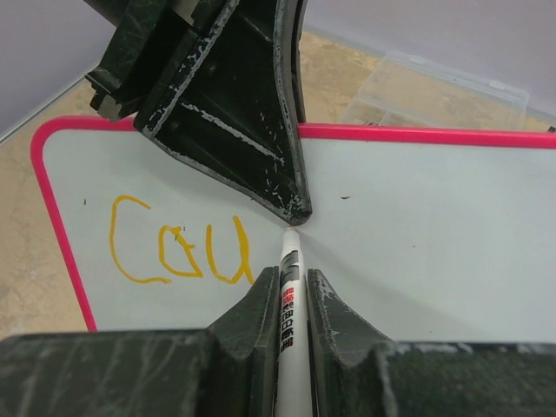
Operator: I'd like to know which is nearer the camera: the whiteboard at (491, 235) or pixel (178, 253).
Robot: The whiteboard at (491, 235).
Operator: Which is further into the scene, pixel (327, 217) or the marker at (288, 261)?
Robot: Pixel (327, 217).
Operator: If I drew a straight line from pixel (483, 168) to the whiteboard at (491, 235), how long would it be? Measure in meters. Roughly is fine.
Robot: 0.04 m.
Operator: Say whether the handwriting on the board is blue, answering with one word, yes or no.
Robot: No
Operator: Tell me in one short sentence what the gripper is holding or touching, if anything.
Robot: The gripper is holding a white marker between its black fingers.
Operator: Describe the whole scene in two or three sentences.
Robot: A gripper with black fingers holds a white marker over a whiteboard with a pinkish-red border, which has yellow-orange handwriting on its left side. A worn, dark mechanical part reaches down from the top of the view to near the marker's end. Behind the board are a tan, mottled surface, a clear plastic container and a pale greyish wall.
